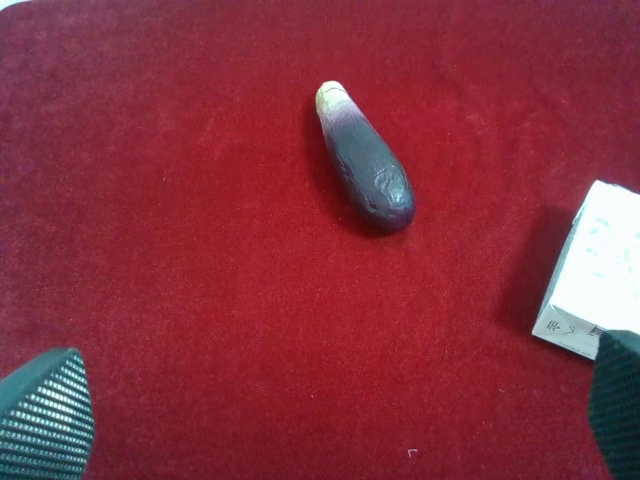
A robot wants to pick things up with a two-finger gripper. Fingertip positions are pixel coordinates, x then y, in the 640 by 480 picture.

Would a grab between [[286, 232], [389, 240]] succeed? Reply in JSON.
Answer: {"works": false, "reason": "slips"}

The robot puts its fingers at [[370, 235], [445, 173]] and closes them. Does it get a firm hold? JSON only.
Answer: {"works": false, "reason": "off_balance"}

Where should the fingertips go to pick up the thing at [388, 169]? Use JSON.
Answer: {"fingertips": [[316, 191], [391, 135]]}

